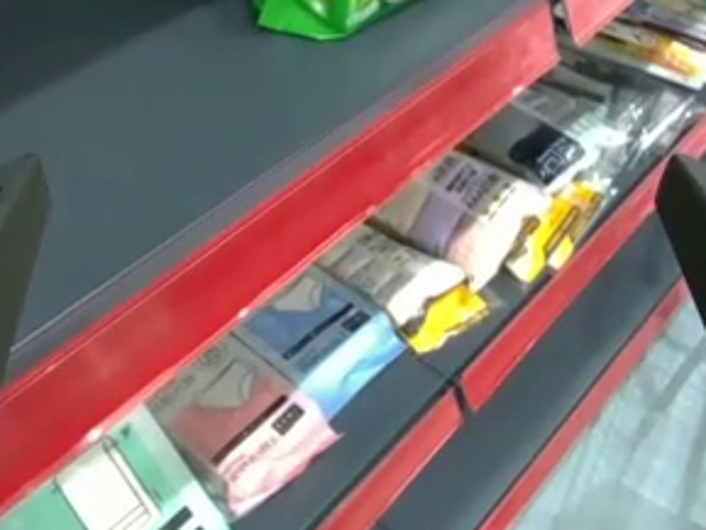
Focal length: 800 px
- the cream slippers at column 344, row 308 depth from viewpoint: not in the image
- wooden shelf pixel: wooden shelf not visible
- distance camera to the point at column 203, row 274: 13in
